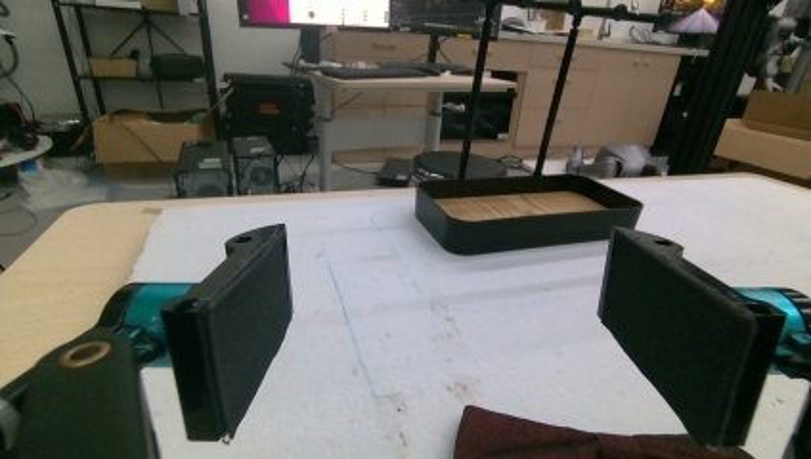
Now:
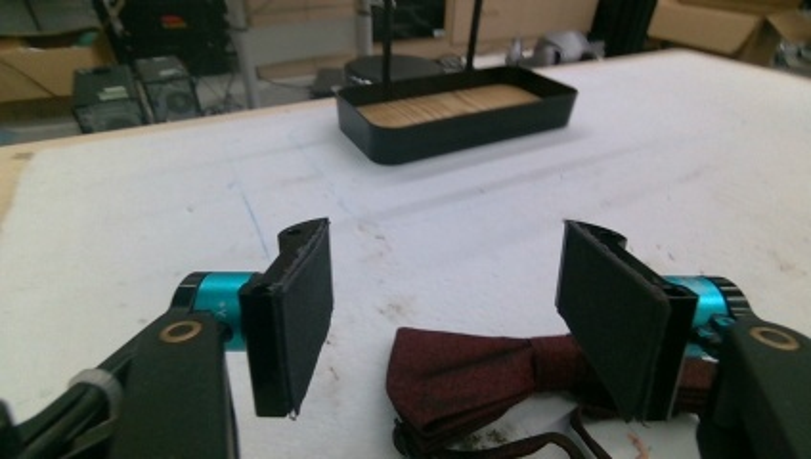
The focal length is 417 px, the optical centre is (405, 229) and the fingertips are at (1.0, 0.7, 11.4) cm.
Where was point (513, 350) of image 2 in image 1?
[578, 442]
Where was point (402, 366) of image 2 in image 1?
[470, 441]
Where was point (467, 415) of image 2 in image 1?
out of view
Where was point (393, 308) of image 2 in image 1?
[460, 387]
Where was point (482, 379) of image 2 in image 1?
out of view
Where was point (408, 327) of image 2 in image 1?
[475, 406]
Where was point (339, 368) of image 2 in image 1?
[408, 435]
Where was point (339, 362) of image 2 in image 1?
[408, 430]
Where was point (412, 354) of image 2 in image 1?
[479, 431]
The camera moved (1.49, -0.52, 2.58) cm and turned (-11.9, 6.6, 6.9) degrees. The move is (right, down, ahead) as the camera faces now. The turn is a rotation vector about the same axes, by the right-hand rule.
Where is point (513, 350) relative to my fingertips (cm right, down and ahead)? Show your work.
Same point in image 1: (578, 442)
Lens distortion: small
Without the rotation = (578, 442) rotated by (11.9, -6.6, -6.9) degrees = (530, 319)
Parallax in y = 319 - 350 = -31 px
Pixels from centre = 319 - 229 = 90 px
Depth = (focal length · move down - pixels from centre · move ahead) / parallax = (417 · (-0.52) - 90 · 2.58) / (-31) = (-216.84 - 232.2) / (-31) = -449.04 / (-31) = 14.5 cm
Right of the camera = (x - centre x) · depth / focal length = (513 - 405) · 14.5 / 417 = 3.8 cm
Down from the camera = (y - centre y) · depth / focal length = (350 - 229) · 14.5 / 417 = 4.2 cm
Offset = (right, down, depth) - fingertips = (3.8, 4.2, 14.5) - (1.0, 0.7, 11.4) = (2.8, 3.5, 3.1) cm
Between the fingers? no
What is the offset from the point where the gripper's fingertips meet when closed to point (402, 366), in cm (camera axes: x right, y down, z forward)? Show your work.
Same point in image 1: (470, 441)
Lens distortion: small
Without the rotation = (470, 441) rotated by (11.9, -6.6, -6.9) degrees = (436, 334)
Parallax in x = 436 - 402 = 34 px
Pixels from centre = 436 - 405 = 31 px
Depth = (focal length · move right - pixels from centre · move ahead) / parallax = (417 · 1.49 - 31 · 2.58) / 34 = (621.33 - 79.98) / 34 = 541.35 / 34 = 15.9 cm
Right of the camera = (x - centre x) · depth / focal length = (402 - 405) · 15.9 / 417 = -0.1 cm
Down from the camera = (y - centre y) · depth / focal length = (366 - 229) · 15.9 / 417 = 5.2 cm
Offset = (right, down, depth) - fingertips = (-0.1, 5.2, 15.9) - (1.0, 0.7, 11.4) = (-1.1, 4.5, 4.5) cm
Between the fingers? no
